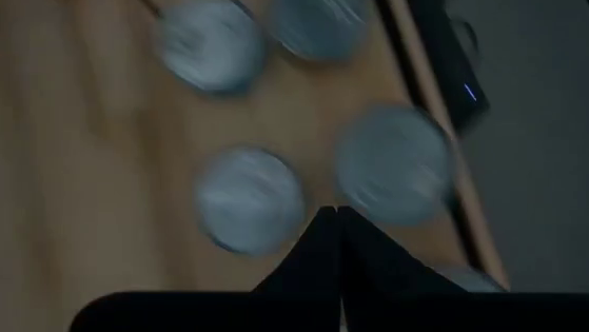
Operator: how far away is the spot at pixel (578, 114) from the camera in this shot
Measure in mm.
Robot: 993 millimeters.
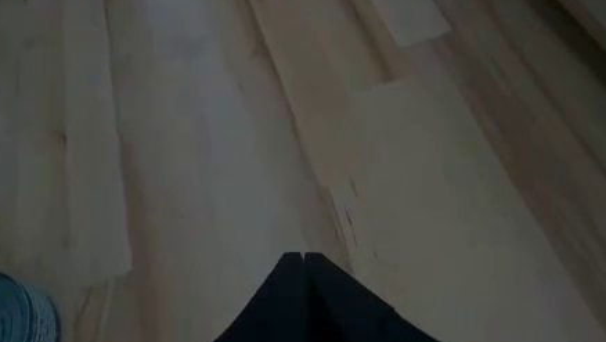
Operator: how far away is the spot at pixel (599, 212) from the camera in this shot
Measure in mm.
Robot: 278 millimeters.
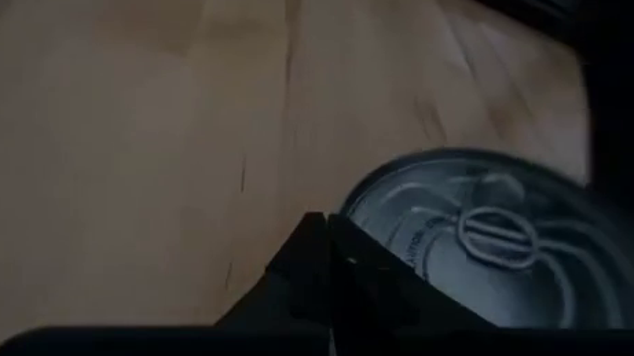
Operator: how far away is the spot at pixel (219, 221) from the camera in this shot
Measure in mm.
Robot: 138 millimeters.
